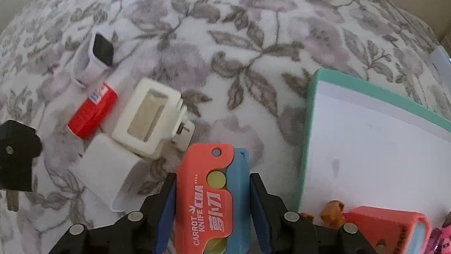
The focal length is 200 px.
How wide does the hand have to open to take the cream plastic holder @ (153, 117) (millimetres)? 54 mm
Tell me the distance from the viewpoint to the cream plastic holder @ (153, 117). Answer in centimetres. 13.7 cm
